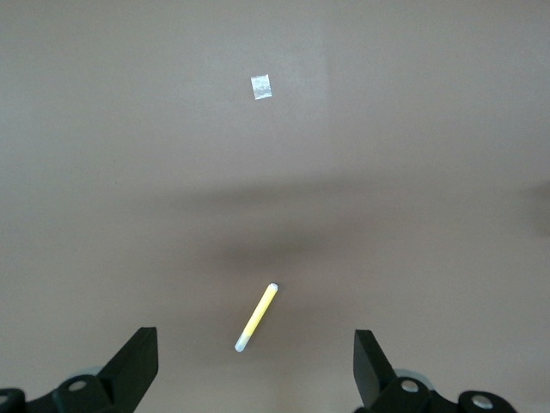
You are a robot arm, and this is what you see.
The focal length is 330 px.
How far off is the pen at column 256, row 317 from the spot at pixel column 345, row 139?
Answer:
approx. 31cm
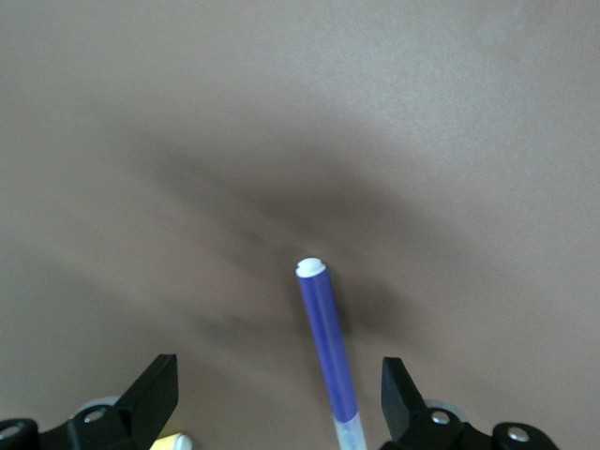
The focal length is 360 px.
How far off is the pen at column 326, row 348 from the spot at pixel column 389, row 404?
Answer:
approx. 7cm
